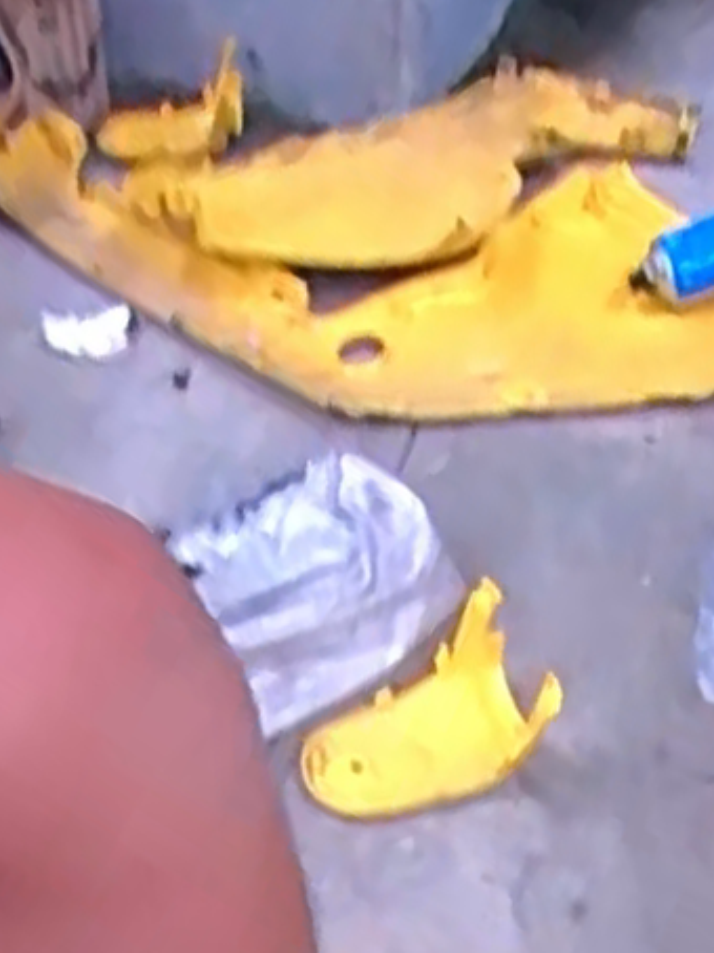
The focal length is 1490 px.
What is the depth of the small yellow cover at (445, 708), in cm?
97.3
